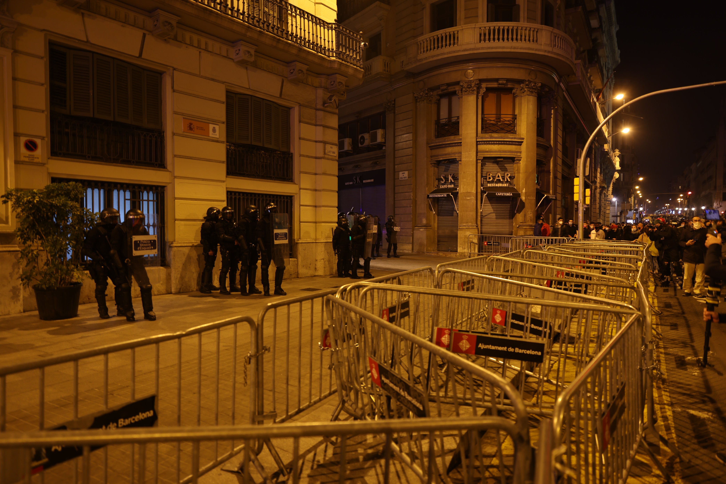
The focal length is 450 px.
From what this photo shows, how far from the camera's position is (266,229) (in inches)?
405

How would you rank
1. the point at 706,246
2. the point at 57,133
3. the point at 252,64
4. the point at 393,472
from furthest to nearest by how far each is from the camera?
1. the point at 252,64
2. the point at 57,133
3. the point at 706,246
4. the point at 393,472

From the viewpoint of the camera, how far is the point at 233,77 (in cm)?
1195

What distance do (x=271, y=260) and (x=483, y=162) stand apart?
53.6 feet

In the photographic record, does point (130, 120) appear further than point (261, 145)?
No

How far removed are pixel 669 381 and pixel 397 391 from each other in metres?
4.40

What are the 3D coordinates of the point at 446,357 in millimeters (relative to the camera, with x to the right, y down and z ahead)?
(407, 564, 2193)

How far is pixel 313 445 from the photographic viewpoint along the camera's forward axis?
11.5 ft

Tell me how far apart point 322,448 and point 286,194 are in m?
10.5

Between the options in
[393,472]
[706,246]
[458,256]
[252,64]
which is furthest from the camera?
[458,256]

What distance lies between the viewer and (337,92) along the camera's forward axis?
14625 mm

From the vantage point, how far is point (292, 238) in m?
13.6

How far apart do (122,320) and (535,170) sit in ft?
71.0

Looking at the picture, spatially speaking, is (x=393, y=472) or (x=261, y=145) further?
(x=261, y=145)

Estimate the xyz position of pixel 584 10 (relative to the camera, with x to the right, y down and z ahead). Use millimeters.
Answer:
(15473, -16202, 31469)

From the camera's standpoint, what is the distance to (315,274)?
13992mm

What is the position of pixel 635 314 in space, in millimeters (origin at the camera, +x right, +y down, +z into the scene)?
(1924, 511, 3178)

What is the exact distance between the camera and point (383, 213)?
28203 millimetres

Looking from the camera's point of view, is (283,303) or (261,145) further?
(261,145)

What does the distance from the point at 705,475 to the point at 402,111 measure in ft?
81.2

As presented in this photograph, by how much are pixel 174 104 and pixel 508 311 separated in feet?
30.9

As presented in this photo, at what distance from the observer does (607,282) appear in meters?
5.02

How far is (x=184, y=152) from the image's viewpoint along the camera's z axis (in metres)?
10.8
